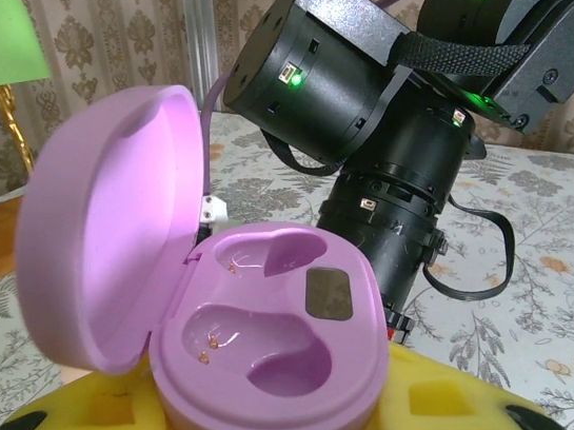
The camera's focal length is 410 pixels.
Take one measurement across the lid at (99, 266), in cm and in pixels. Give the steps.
Actual size ≈ 4.3 cm
Opposite edges: (80, 366), (134, 88)
Size in pixels = √((134 - 80)² + (366 - 88)²) = 283 px
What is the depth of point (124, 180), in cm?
7.8
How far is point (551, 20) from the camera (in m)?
0.157
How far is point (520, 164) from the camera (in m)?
0.558
